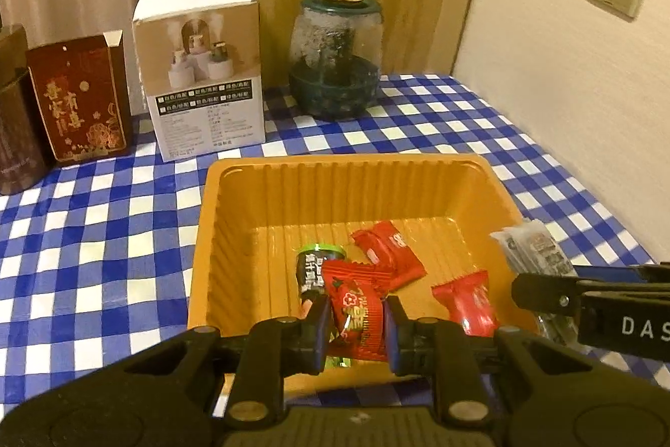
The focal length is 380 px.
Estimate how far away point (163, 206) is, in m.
0.360
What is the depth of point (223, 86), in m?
0.376
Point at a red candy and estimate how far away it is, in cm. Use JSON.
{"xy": [381, 242], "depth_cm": 32.8}
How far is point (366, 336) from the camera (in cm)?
14.2
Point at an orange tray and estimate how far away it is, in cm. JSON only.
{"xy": [263, 208], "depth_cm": 34.6}
